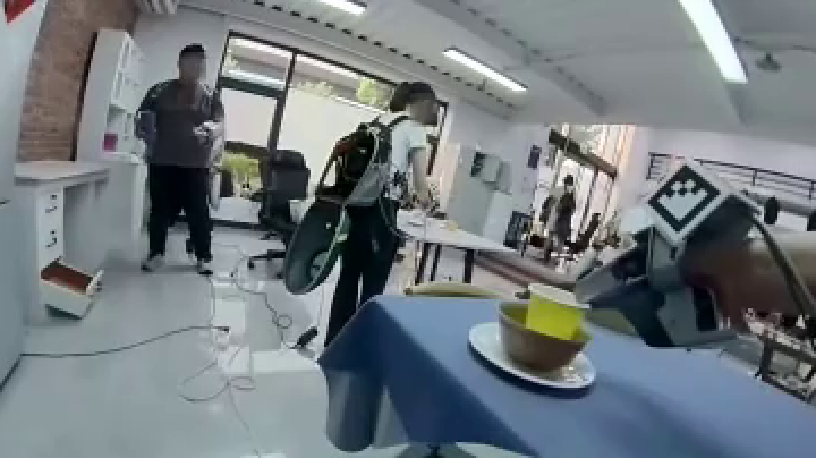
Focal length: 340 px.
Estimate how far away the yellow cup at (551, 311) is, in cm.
39.0
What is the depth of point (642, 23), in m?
2.32
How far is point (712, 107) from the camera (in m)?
3.23
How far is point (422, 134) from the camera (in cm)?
165.5
